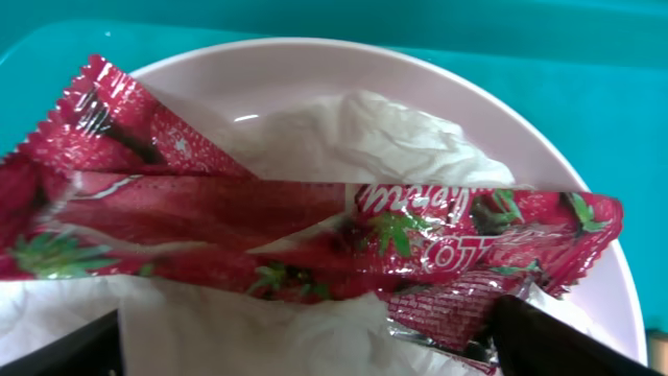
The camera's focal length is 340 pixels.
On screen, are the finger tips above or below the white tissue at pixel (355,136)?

below

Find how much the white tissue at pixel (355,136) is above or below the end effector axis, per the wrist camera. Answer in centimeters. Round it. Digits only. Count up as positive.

4

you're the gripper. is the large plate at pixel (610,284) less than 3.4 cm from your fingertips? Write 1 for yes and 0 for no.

0

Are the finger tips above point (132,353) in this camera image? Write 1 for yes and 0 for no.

1

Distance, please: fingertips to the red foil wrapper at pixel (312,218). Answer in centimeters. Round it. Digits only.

3

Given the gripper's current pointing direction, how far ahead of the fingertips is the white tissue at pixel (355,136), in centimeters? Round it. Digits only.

2

